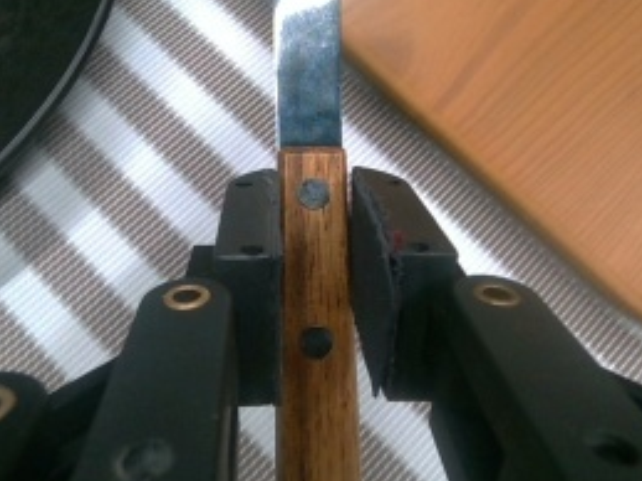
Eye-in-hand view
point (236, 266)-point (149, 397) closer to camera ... point (149, 397)
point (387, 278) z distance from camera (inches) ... 3.4
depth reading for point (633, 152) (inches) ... 7.7
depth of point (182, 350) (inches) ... 2.6
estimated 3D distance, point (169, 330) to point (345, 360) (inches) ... 1.7
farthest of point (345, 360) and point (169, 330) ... point (345, 360)
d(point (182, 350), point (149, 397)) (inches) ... 0.3
